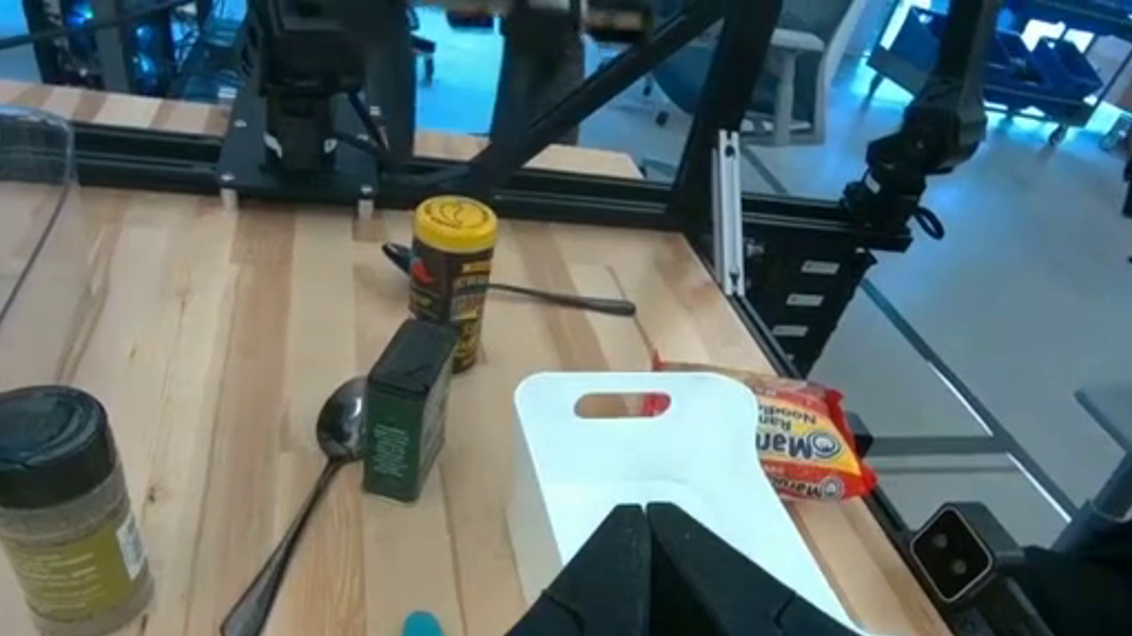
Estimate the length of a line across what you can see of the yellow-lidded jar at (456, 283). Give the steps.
True size ≈ 4.6 cm
Opposite edges: (411, 277), (485, 287)
Size in the image = √((485 − 411)² + (287 − 277)²) = 75 px
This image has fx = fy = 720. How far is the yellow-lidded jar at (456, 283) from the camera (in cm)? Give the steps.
Depth = focal length × true size / size in the image = 720 × 4.6 / 75 = 44.2 cm
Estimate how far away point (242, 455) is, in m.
0.40
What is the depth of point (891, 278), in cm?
270.5
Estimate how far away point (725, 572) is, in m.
0.08
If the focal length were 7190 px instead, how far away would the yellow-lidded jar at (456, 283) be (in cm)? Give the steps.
Depth = focal length × true size / size in the image = 7190 × 4.6 / 75 = 441.0 cm
